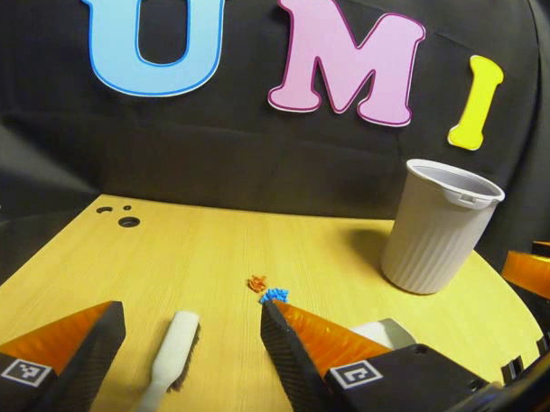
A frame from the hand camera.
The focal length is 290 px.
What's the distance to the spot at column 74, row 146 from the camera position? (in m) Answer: approx. 0.567 meters
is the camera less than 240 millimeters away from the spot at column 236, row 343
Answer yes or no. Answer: no
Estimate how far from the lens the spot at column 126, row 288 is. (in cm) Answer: approx. 42.9 centimeters
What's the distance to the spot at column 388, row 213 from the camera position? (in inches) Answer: approx. 31.2 inches
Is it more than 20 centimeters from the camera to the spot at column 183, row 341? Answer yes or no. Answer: yes
